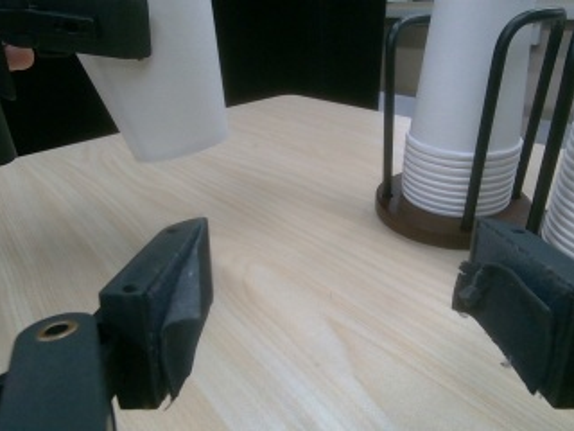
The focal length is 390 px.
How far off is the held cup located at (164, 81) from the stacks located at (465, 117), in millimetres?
167 millimetres
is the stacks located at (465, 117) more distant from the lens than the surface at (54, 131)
no
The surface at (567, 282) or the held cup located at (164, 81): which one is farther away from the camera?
the held cup located at (164, 81)
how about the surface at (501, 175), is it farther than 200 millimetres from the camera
yes
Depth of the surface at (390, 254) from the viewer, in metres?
0.244 metres
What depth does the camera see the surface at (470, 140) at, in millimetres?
227 millimetres
